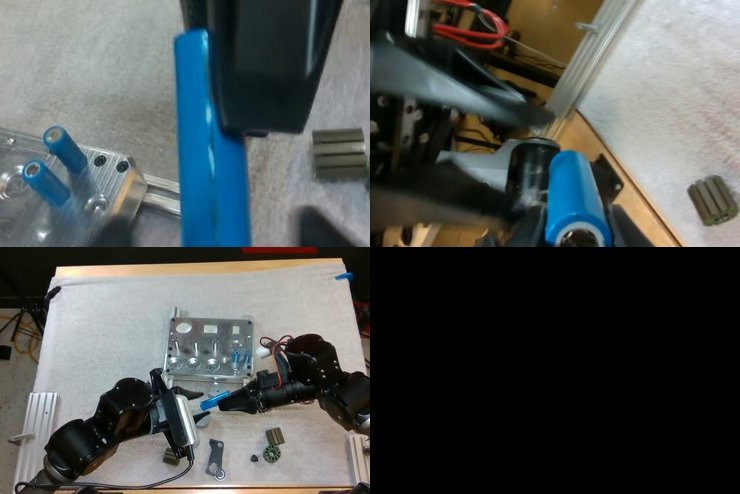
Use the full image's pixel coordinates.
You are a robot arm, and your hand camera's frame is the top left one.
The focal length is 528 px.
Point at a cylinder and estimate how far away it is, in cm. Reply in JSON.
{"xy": [48, 184], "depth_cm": 40.3}
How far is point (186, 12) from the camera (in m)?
0.165
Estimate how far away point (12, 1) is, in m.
0.689
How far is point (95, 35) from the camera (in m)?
0.617
